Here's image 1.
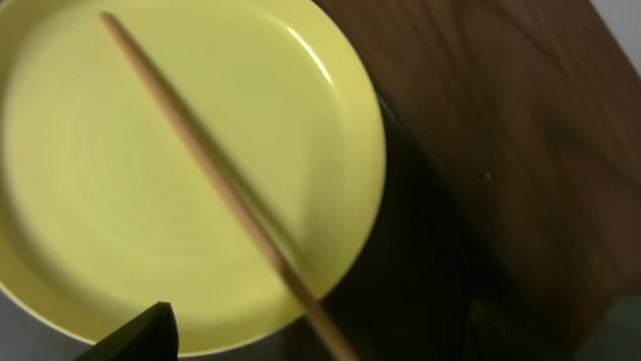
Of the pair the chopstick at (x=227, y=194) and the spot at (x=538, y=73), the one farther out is the spot at (x=538, y=73).
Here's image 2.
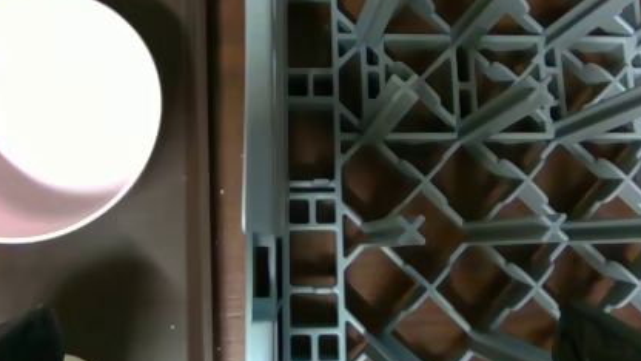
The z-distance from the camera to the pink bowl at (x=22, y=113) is 252mm.
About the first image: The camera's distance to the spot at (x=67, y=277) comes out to 172mm.
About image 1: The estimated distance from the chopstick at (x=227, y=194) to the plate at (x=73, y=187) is 67mm.
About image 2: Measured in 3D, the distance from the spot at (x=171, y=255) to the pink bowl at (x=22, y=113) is 108mm.
